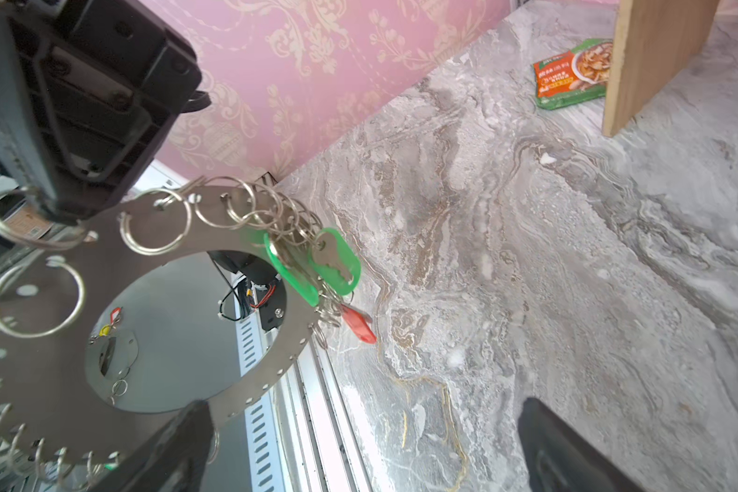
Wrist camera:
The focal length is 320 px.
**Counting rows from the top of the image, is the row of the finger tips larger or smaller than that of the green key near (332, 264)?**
Larger

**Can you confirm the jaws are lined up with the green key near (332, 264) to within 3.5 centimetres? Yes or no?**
Yes

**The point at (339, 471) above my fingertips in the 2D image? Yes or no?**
No

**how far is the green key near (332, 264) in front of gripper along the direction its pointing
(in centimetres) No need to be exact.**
6 centimetres

